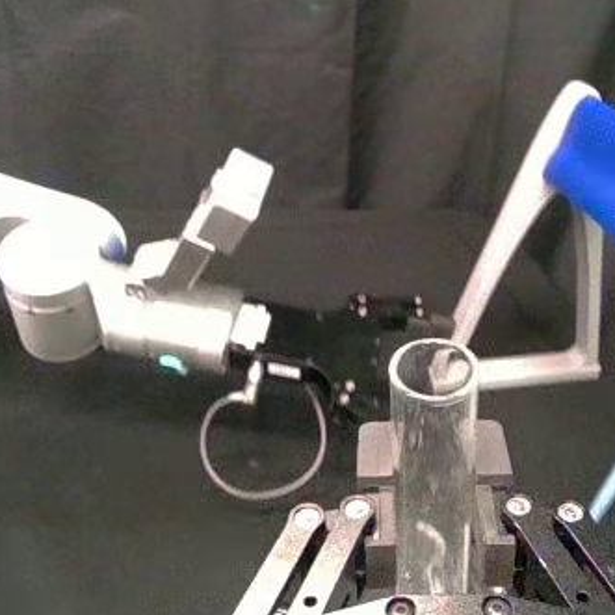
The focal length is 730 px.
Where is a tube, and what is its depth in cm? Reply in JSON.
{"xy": [433, 372], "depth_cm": 16.2}
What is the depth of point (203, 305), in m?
0.476
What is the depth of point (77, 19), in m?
0.802
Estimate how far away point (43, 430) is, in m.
0.551
